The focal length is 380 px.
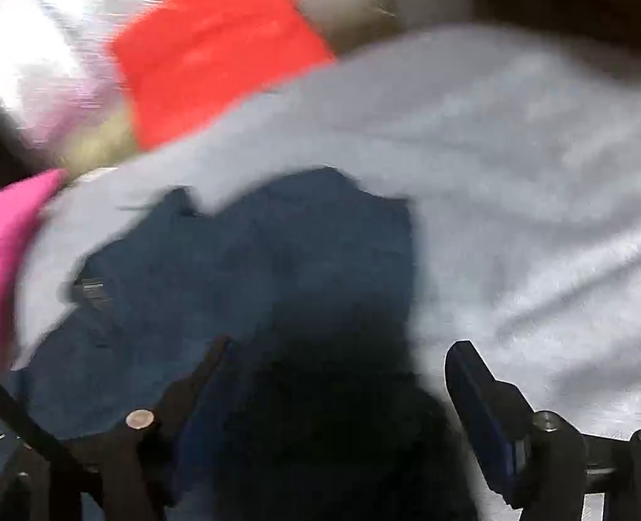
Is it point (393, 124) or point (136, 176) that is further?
point (136, 176)

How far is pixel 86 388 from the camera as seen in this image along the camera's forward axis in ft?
0.949

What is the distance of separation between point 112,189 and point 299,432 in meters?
0.504

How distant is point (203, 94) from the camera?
1.967 feet

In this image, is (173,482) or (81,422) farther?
(81,422)

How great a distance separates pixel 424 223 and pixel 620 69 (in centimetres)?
27.6

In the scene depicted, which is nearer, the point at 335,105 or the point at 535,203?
the point at 535,203

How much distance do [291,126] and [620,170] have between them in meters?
0.345

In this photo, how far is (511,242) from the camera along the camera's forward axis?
210 millimetres

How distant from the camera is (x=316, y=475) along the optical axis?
14.3 centimetres

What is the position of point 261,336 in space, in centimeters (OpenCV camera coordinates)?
(-3.5, 4.5, 22.1)

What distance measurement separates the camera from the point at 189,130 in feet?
1.999

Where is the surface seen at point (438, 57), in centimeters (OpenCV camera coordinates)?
(14.1, -24.3, 39.8)

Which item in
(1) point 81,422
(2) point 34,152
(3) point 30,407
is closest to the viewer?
(1) point 81,422

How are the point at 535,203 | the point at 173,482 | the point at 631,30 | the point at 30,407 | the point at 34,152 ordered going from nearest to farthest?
1. the point at 173,482
2. the point at 535,203
3. the point at 30,407
4. the point at 631,30
5. the point at 34,152

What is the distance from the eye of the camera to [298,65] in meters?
0.581

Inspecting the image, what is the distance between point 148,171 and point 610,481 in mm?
599

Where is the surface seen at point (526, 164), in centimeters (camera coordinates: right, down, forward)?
(14.8, -6.8, 24.0)

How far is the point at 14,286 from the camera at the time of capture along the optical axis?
0.474 metres

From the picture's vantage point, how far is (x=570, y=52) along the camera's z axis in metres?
0.301

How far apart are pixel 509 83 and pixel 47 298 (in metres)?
0.650

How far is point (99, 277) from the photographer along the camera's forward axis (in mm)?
312

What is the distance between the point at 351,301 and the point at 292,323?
0.037 m
